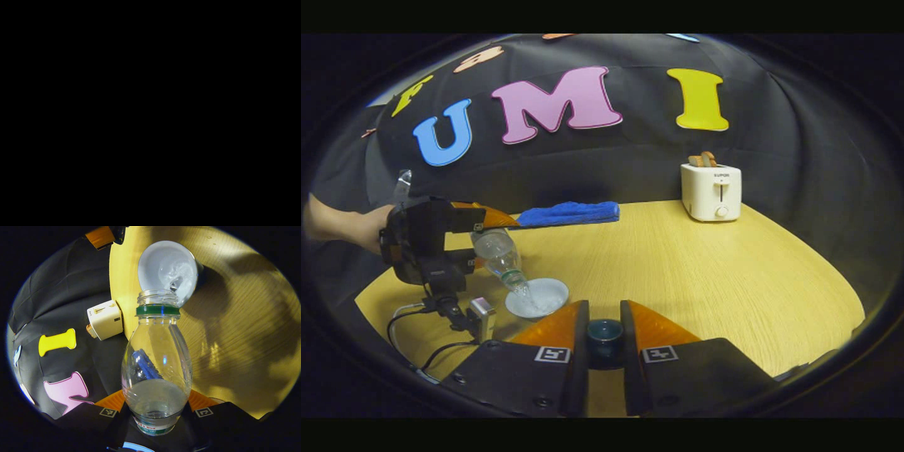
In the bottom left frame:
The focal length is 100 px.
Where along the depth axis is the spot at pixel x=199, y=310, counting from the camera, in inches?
5.1 in
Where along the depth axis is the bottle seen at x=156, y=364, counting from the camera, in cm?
7.1 cm
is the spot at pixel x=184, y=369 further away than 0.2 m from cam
no
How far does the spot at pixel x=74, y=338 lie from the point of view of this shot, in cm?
49.4 cm
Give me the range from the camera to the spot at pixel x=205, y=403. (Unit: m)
0.071 m
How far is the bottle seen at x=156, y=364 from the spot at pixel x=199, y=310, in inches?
4.5 in
